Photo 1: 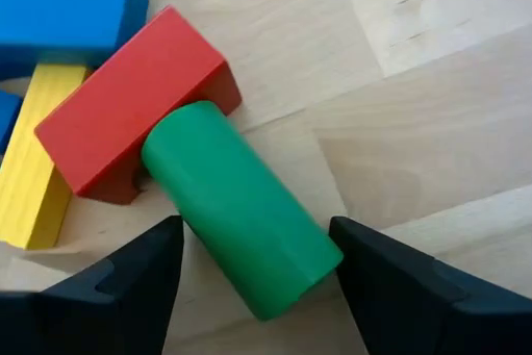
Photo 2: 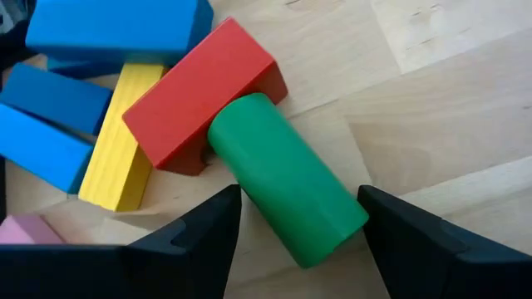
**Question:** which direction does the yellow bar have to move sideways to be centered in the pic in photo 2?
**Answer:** right

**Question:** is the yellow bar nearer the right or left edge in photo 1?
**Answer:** left

